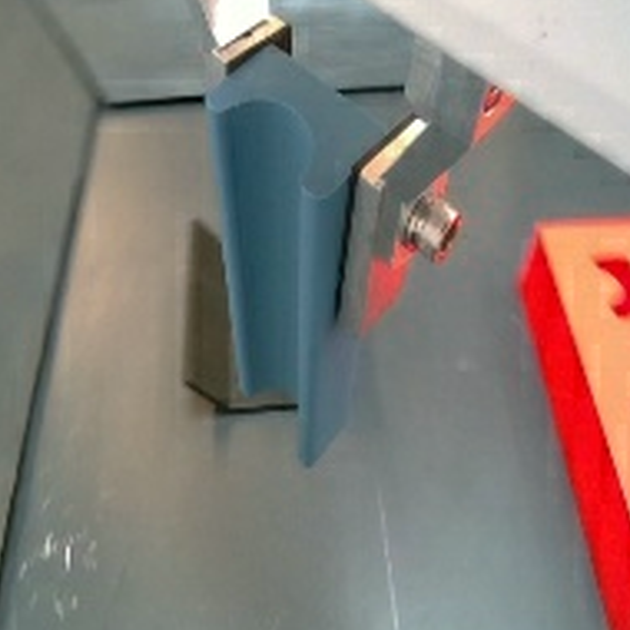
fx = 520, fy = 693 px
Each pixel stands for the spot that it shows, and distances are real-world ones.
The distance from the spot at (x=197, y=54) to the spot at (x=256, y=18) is 44.6 cm.
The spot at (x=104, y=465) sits 35.2 cm from the camera.
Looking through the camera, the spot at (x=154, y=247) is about 45.2 cm away.
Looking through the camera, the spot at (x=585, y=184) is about 50.0 cm away.
